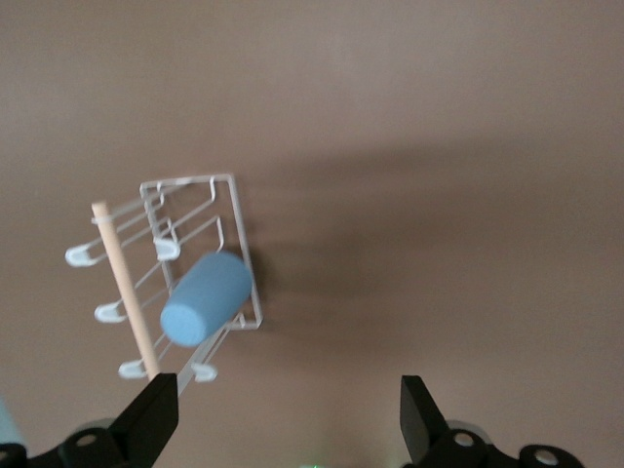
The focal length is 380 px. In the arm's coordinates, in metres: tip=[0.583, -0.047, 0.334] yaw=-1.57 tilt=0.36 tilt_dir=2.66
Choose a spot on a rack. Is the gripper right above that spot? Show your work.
Rack: pixel (237, 219)
Spot straight below the gripper: (352, 183)
Offset right in the image ~ -0.151 m
Offset up in the image ~ -0.053 m
Image right, in the arm's axes = (cos(yaw), sin(yaw)) = (cos(-1.57), sin(-1.57)) = (0.001, -1.000)
Image up, in the arm's axes = (-sin(yaw), cos(yaw)) = (1.000, 0.001)
Move = offset right * image right + offset up * image up = -0.151 * (0.001, -1.000) + (-0.053) * (1.000, 0.001) = (-0.053, 0.151) m
New position = tip + move = (0.583, -0.047) + (-0.053, 0.151) = (0.530, 0.104) m
Length of the move = sqrt((-0.053)**2 + 0.151**2) = 0.160 m
Lined up (within 0.02 m)? 0.160 >= 0.02, so no
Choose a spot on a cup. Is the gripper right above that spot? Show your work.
Cup: pixel (206, 298)
Spot straight below the gripper: (352, 183)
Offset right in the image ~ -0.150 m
Offset up in the image ~ -0.103 m
Image right, in the arm's axes = (cos(yaw), sin(yaw)) = (cos(-1.57), sin(-1.57)) = (0.001, -1.000)
Image up, in the arm's axes = (-sin(yaw), cos(yaw)) = (1.000, 0.001)
Move = offset right * image right + offset up * image up = -0.150 * (0.001, -1.000) + (-0.103) * (1.000, 0.001) = (-0.103, 0.150) m
New position = tip + move = (0.583, -0.047) + (-0.103, 0.150) = (0.480, 0.103) m
Length of the move = sqrt((-0.103)**2 + 0.150**2) = 0.182 m
Lined up (within 0.02 m)? 0.182 >= 0.02, so no
